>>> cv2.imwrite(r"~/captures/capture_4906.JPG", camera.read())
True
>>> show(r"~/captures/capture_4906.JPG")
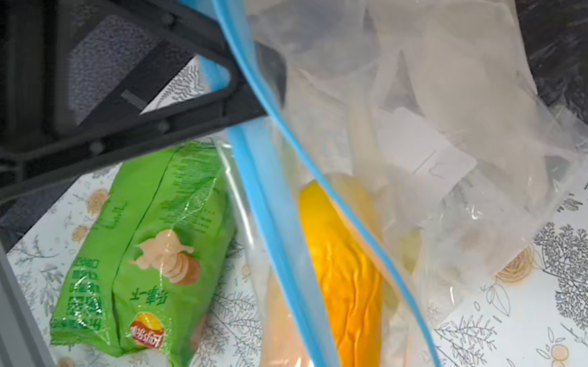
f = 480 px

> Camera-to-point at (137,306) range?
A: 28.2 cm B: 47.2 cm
B
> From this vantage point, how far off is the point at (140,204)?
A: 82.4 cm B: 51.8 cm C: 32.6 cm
B
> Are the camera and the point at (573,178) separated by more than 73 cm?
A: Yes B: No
B
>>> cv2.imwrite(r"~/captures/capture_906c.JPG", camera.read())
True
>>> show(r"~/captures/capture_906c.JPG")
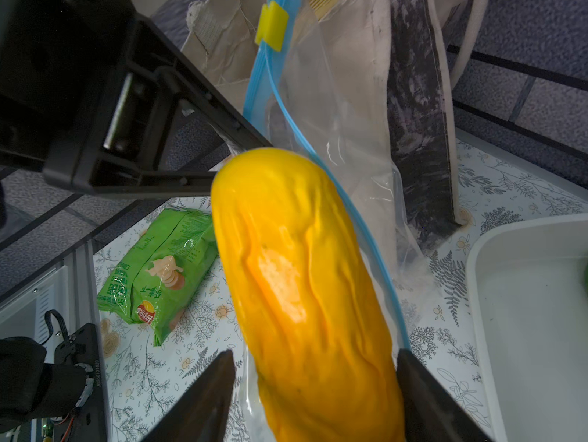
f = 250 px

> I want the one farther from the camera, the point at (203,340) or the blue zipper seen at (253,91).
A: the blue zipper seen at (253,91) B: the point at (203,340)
B
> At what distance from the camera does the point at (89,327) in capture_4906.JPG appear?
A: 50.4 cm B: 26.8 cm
A
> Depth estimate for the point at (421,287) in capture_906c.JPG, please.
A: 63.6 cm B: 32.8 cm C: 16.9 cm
B
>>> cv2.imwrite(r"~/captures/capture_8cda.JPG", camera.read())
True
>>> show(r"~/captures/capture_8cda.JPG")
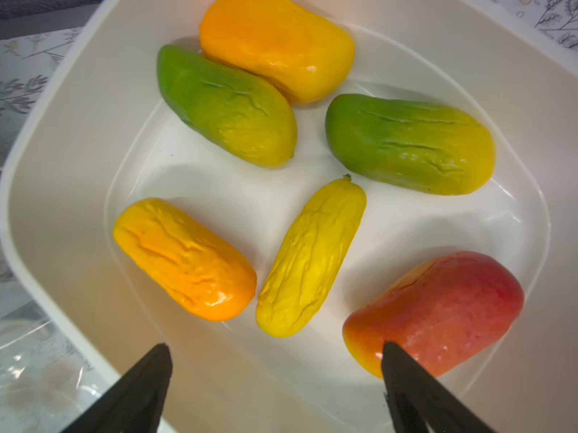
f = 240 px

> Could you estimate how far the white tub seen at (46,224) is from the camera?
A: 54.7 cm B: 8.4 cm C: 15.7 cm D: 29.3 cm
C
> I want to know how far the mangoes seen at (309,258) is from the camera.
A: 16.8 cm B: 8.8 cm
A
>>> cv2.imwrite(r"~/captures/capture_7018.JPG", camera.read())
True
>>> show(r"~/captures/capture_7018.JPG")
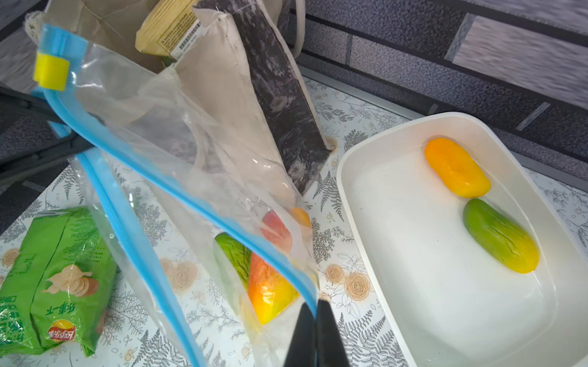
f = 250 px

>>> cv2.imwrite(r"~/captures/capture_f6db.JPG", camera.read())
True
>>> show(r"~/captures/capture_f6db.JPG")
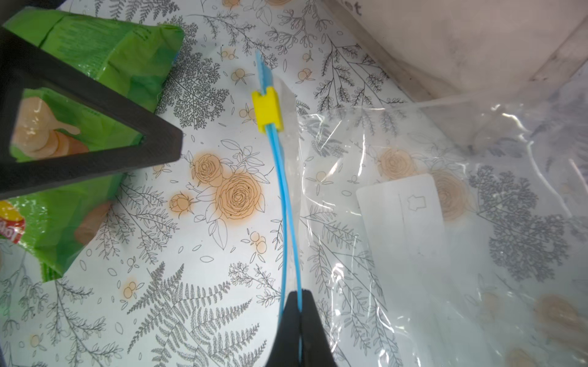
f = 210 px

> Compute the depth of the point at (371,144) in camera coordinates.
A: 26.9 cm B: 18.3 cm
B
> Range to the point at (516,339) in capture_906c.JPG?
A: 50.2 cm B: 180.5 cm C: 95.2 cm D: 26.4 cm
D
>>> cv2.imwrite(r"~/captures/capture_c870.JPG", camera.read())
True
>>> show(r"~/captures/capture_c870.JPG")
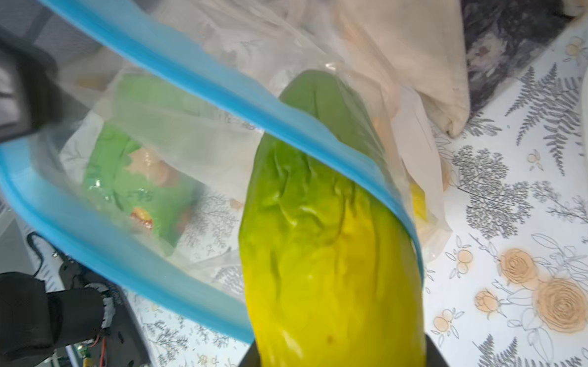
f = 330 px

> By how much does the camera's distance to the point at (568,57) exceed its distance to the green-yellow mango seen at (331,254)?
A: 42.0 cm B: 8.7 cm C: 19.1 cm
C
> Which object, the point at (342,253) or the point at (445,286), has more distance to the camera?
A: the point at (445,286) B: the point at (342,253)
A
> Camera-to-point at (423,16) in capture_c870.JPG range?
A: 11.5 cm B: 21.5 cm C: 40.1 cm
B
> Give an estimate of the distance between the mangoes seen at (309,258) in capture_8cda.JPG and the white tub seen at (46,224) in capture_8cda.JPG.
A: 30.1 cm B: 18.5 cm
B
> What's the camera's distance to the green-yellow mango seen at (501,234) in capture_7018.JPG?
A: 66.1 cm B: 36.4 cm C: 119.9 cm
B
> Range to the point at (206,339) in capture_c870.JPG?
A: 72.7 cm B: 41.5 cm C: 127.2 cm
B
